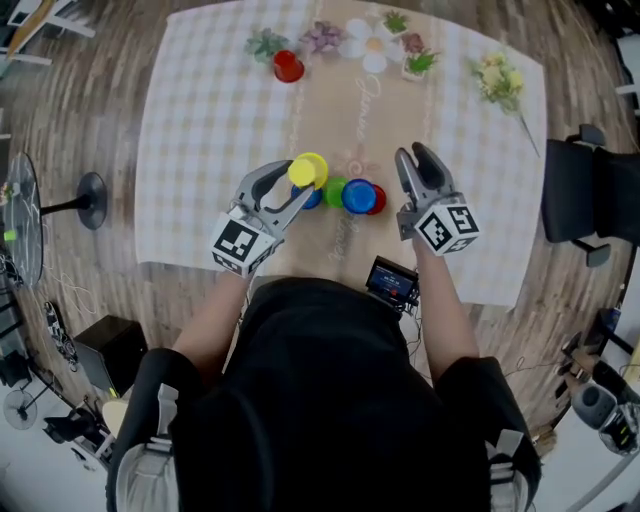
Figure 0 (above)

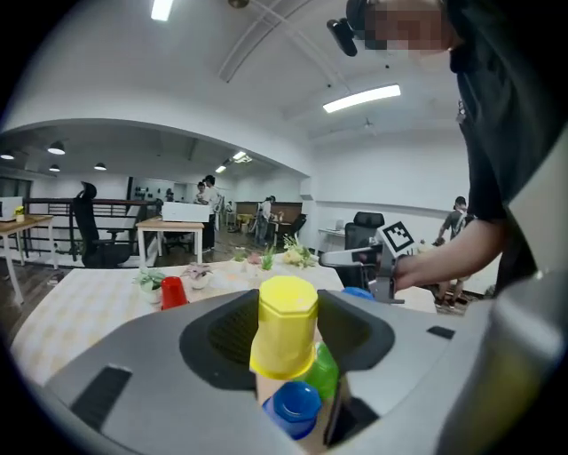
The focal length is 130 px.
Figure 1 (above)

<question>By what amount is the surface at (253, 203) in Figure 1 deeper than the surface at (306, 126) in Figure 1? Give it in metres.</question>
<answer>2.75m</answer>
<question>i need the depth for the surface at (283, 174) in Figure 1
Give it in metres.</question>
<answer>4.66m</answer>
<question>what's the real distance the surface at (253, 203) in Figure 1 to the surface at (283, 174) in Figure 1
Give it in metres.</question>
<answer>1.93m</answer>
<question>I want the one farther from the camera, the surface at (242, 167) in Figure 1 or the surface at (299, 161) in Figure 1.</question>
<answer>The surface at (242, 167) in Figure 1</answer>
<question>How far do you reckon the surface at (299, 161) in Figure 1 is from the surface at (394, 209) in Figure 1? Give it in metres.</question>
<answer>2.51m</answer>
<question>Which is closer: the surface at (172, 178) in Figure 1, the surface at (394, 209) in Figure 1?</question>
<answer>The surface at (394, 209) in Figure 1</answer>
